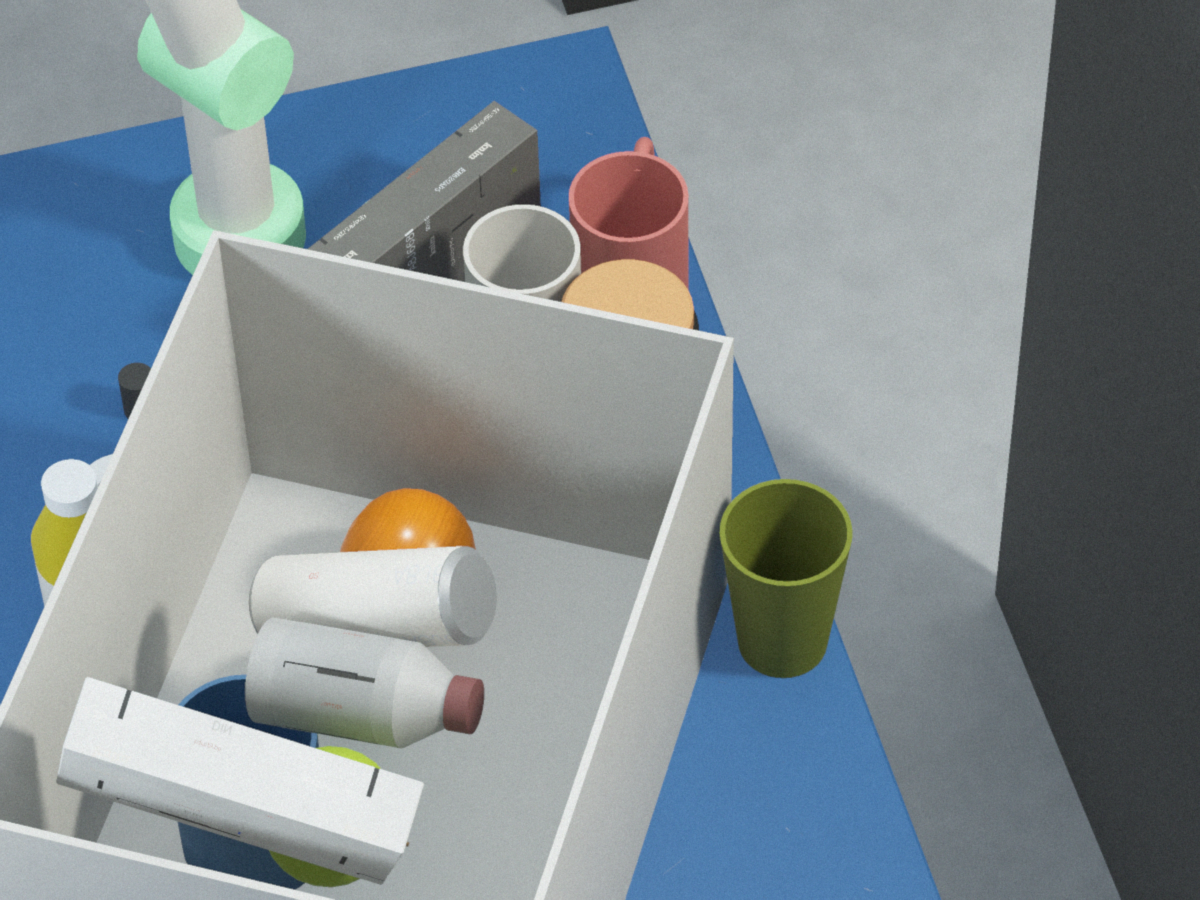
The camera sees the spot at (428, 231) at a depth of 2.45 m.
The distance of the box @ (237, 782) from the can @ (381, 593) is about 0.19 m.
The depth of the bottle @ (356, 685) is 2.15 m.
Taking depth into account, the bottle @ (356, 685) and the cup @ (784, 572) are 0.31 m apart.
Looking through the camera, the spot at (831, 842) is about 2.27 m away.
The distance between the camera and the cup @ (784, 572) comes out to 2.35 m.
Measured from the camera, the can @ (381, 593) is 2.17 m away.
